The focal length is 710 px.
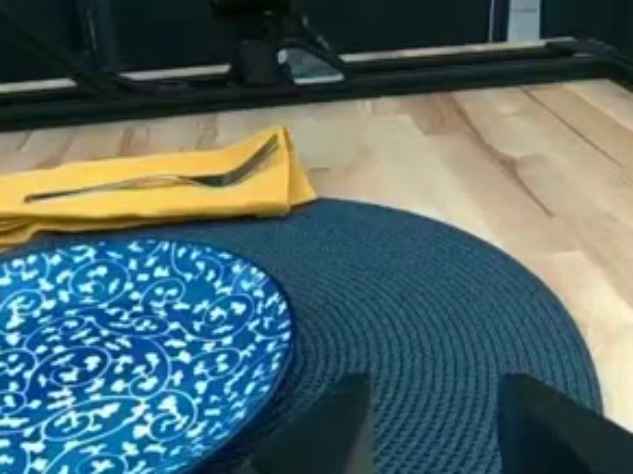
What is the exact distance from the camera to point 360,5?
58.14 inches

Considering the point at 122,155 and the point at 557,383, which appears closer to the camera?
the point at 557,383

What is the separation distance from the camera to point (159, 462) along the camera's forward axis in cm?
27.4

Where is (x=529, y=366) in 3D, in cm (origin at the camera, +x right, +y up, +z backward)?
(10.3, -6.2, -32.7)

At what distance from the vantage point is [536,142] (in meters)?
0.583

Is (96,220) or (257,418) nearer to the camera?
(257,418)

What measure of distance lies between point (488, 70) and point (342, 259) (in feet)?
1.297

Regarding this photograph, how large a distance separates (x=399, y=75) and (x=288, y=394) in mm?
486

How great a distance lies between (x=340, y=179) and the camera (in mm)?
542

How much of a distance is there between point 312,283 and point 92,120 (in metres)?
0.398

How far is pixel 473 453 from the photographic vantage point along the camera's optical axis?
11.16 inches

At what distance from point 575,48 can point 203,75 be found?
414 mm

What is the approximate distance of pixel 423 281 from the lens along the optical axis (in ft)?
1.305

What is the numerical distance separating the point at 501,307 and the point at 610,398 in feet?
0.268

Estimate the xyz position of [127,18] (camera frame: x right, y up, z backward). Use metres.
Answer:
(-0.332, 0.386, -1.292)

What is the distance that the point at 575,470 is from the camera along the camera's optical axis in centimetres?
7.2

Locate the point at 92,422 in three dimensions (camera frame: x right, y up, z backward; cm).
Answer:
(-9.6, -8.1, -30.6)

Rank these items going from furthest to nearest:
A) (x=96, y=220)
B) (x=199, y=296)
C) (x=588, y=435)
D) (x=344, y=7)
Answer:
(x=344, y=7) > (x=96, y=220) > (x=199, y=296) > (x=588, y=435)

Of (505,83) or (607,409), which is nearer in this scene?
(607,409)

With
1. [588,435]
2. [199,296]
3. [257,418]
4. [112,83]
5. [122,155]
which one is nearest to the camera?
[588,435]

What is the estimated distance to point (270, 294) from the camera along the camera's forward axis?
358mm

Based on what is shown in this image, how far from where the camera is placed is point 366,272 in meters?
0.410

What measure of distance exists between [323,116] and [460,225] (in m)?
0.256
